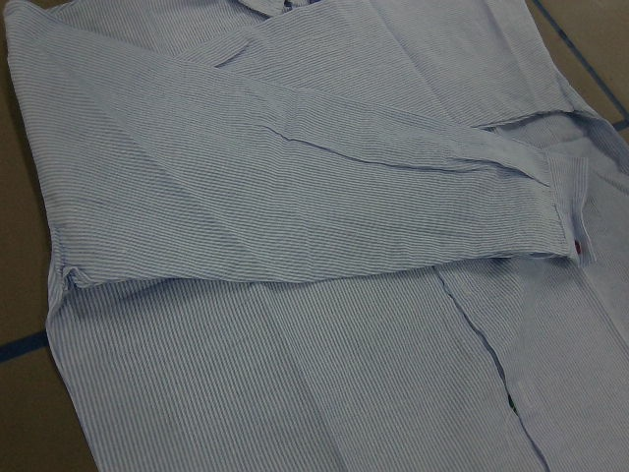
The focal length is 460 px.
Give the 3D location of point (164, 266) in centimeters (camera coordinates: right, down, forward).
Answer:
(-10.0, 1.9, 30.3)

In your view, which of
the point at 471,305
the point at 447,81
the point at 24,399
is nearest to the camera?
the point at 24,399

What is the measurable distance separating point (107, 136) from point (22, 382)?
178 mm

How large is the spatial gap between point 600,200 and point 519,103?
0.12 m

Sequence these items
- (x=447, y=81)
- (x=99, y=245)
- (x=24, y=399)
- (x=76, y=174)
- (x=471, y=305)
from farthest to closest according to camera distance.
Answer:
(x=447, y=81), (x=471, y=305), (x=76, y=174), (x=99, y=245), (x=24, y=399)

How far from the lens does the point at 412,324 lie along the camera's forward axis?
33.6 centimetres

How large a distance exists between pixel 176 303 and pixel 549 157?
14.20 inches

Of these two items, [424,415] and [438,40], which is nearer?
[424,415]

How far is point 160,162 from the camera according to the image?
0.34 meters

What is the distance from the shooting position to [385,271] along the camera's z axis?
1.138 ft

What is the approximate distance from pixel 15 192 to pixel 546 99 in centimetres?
48.3

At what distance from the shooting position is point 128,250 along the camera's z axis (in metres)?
0.30

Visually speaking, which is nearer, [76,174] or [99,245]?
[99,245]

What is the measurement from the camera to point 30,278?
29.1cm

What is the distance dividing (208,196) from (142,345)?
11.5 cm

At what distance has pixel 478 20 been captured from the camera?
501 mm

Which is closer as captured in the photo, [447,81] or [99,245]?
[99,245]

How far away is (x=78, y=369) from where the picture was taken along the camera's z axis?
0.895ft

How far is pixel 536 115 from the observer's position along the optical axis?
462 millimetres

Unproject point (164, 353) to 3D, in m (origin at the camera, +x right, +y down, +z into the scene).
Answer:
(-0.095, 0.073, 0.289)

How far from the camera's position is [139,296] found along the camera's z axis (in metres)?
0.30

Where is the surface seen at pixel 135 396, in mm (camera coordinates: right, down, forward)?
(-108, 95, 275)

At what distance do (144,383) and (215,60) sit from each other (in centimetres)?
26.6
